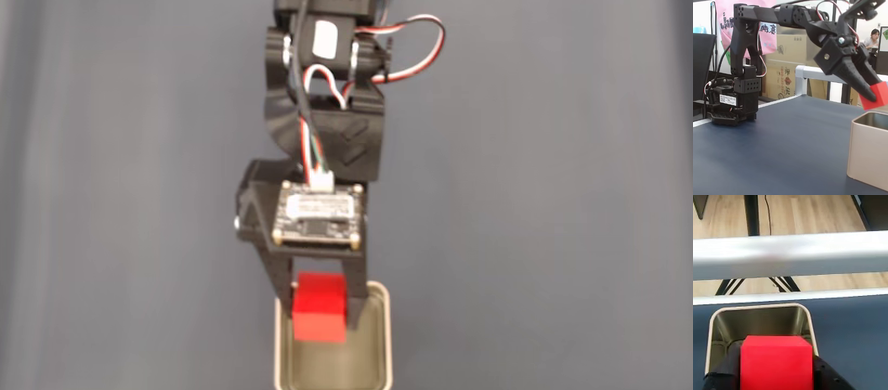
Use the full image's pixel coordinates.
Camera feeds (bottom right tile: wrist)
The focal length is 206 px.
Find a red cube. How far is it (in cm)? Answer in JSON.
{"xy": [774, 378], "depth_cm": 11.1}
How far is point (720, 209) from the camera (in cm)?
171.6
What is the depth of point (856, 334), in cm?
24.7
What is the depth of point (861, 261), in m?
0.210
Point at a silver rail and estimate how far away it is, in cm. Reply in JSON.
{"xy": [754, 254], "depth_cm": 20.8}
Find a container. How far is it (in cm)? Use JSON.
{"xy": [763, 318], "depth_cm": 18.6}
